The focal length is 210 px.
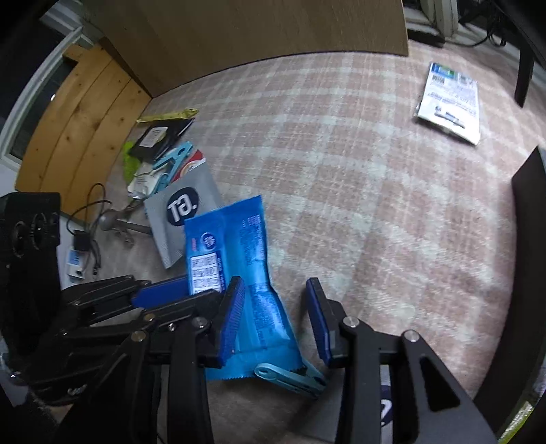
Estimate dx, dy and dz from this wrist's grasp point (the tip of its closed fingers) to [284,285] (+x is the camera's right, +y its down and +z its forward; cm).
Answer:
(0.6, 0.0, 0.0)

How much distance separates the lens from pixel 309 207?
0.448 feet

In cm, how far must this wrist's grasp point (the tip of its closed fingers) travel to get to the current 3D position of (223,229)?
5.0

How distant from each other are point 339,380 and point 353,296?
0.053 metres

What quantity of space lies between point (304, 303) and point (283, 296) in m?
0.015

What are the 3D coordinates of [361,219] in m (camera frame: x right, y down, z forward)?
(0.054, -0.005, 0.120)

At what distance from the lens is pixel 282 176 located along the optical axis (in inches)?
6.02

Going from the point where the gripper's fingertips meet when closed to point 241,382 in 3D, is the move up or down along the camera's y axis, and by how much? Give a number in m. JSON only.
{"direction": "down", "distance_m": 0.075}

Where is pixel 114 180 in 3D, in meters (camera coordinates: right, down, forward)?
(-0.325, -0.095, 0.330)

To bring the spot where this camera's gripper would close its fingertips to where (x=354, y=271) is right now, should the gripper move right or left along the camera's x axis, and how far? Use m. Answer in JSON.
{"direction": "right", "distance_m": 0.046}

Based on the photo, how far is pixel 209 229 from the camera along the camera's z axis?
0.139 m

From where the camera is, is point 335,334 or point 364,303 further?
point 364,303

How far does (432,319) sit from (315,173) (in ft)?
0.400

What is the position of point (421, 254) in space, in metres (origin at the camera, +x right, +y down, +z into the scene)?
(0.085, 0.016, 0.098)

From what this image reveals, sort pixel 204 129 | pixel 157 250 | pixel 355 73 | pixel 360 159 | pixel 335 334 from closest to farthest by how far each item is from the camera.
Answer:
pixel 335 334
pixel 360 159
pixel 355 73
pixel 157 250
pixel 204 129

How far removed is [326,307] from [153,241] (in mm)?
194

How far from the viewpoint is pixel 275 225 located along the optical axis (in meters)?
0.144

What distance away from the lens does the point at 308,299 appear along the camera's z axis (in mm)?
108

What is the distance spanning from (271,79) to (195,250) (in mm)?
204

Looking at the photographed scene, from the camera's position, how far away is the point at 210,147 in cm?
20.3

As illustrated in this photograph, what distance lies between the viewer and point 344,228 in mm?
123

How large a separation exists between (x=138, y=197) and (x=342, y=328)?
0.257 m

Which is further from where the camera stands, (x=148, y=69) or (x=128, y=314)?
(x=148, y=69)

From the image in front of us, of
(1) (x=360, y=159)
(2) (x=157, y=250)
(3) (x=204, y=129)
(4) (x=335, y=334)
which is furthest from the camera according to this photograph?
(3) (x=204, y=129)

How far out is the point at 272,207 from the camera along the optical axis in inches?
5.86

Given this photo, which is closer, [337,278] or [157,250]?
[337,278]

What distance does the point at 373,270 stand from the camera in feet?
0.356
